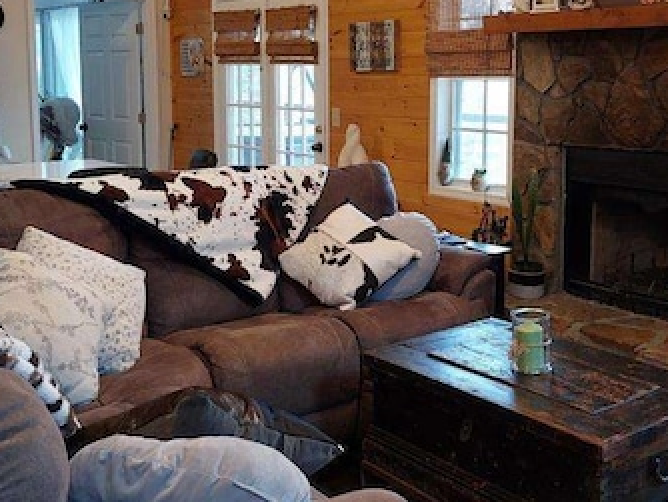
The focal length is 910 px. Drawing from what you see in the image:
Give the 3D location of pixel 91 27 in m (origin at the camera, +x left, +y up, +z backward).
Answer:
(2.17, 2.01, -8.11)

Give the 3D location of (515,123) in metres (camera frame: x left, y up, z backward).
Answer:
(-0.93, 0.66, -4.58)

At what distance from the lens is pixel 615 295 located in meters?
4.34

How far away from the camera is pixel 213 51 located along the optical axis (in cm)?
697

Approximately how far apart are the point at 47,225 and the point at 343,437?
4.05 ft

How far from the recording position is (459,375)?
2534 mm

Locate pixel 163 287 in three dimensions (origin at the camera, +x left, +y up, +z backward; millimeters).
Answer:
(605, -124, -3286)

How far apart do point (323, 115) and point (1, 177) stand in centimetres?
215

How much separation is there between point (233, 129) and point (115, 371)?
14.3 feet

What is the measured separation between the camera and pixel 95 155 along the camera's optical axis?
8441 mm

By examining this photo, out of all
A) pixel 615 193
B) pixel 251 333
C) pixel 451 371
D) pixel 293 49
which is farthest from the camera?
pixel 293 49

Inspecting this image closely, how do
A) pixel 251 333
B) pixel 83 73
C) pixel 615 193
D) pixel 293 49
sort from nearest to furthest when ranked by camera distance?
1. pixel 251 333
2. pixel 615 193
3. pixel 293 49
4. pixel 83 73

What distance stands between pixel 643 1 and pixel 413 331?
1.79 metres

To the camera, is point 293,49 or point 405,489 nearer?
point 405,489

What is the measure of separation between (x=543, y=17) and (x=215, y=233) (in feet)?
5.95

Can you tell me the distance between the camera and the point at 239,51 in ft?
21.6

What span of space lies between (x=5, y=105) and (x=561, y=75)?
4.30 metres

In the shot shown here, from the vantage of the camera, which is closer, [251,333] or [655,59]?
[251,333]

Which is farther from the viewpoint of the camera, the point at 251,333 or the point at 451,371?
the point at 251,333

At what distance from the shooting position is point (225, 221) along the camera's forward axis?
345 cm

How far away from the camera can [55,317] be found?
8.24 feet

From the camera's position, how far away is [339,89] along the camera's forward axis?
18.9 feet

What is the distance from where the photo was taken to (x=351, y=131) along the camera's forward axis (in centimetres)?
551
